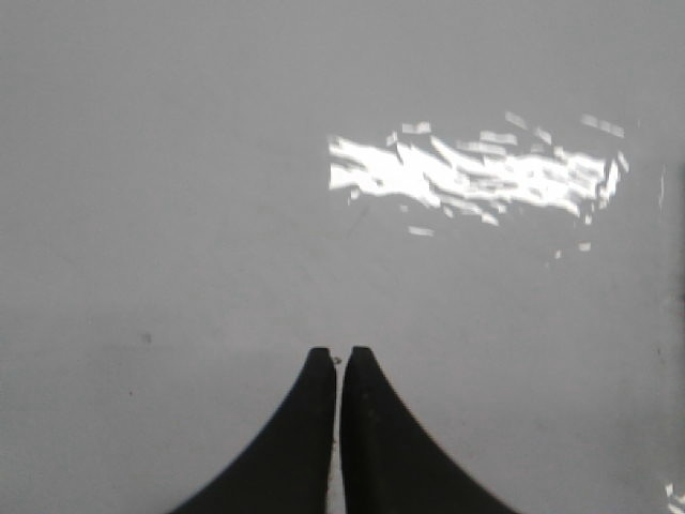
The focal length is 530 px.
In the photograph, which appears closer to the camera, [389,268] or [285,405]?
[285,405]

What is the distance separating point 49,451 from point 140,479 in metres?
0.029

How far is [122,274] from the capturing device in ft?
0.580

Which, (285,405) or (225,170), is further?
(225,170)

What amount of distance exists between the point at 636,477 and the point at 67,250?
0.655 ft

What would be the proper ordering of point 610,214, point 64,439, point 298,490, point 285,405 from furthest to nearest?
1. point 610,214
2. point 64,439
3. point 285,405
4. point 298,490

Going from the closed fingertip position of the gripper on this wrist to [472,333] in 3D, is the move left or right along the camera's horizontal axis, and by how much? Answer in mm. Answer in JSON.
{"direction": "right", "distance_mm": 45}

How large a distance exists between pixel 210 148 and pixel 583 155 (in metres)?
0.141

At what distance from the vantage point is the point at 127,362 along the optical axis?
0.171 m

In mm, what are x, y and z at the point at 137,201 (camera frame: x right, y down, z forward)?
(-71, -12, 183)

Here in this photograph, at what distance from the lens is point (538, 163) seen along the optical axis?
7.94 inches

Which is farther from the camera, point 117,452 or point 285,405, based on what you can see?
point 117,452

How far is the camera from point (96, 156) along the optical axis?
18.6cm

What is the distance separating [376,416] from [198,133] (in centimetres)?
13.8

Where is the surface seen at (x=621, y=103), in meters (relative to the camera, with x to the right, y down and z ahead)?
(0.111, -0.053, 0.212)

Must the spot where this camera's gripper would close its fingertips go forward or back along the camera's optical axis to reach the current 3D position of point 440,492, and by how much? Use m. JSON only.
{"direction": "back", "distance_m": 0.051}

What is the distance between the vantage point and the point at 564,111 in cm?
20.8

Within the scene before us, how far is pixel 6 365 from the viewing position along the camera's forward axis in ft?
0.549

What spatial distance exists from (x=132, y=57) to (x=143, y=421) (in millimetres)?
128

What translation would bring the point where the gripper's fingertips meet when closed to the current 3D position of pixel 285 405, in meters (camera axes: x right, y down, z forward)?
(-0.009, -0.005, -0.029)

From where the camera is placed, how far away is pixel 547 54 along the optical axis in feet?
0.703

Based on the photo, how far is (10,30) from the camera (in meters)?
0.194

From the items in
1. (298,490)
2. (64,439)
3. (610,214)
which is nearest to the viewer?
(298,490)

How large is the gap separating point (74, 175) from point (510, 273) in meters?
0.156

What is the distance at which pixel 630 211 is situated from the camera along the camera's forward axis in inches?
7.88

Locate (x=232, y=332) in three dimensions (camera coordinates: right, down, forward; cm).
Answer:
(-3.7, 3.2, 17.6)

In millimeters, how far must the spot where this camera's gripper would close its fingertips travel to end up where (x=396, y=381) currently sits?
64
